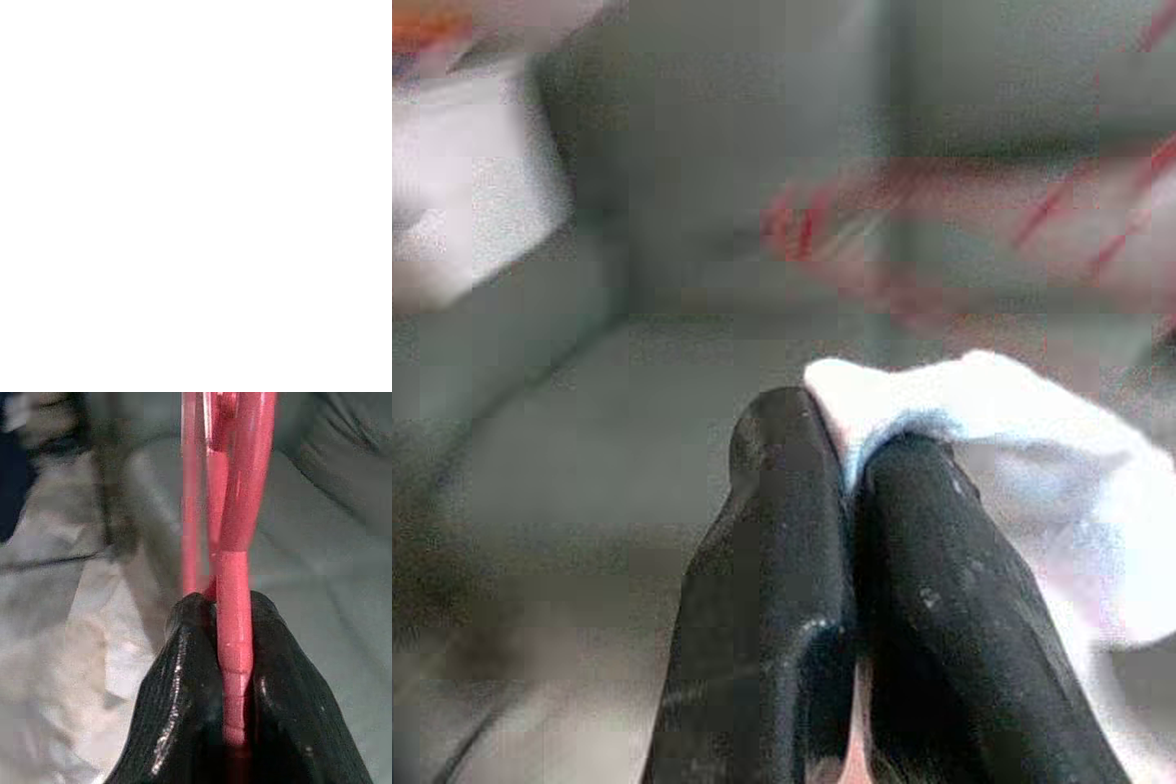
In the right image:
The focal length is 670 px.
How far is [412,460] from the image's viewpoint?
869mm

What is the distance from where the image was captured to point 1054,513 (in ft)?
0.314

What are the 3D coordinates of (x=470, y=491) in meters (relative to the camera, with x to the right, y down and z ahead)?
(-0.415, 0.131, 0.877)

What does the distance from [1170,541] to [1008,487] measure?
2.3cm

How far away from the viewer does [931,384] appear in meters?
0.083

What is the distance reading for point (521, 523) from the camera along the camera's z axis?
0.856 meters

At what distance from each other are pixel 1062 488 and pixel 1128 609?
1.9 cm

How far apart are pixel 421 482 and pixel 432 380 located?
0.137 metres

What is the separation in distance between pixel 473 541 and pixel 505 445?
5.32 inches

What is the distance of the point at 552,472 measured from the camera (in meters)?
0.861

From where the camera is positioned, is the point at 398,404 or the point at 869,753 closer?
the point at 869,753

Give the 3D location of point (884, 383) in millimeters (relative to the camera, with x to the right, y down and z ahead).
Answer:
(13, -1, 85)

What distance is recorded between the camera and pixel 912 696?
6.0 cm

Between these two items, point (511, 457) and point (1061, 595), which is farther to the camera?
point (511, 457)

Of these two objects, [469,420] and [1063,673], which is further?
[469,420]

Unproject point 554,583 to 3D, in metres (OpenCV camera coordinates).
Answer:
(-0.310, 0.260, 0.893)

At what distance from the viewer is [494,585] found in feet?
3.086

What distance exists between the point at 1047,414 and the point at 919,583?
4.0 centimetres

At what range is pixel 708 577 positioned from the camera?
0.064 metres

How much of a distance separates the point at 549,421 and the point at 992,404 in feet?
3.008

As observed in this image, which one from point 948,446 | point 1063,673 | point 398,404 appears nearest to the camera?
point 1063,673

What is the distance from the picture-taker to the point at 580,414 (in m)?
0.941

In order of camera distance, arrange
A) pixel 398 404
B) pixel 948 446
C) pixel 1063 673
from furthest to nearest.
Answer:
1. pixel 398 404
2. pixel 948 446
3. pixel 1063 673
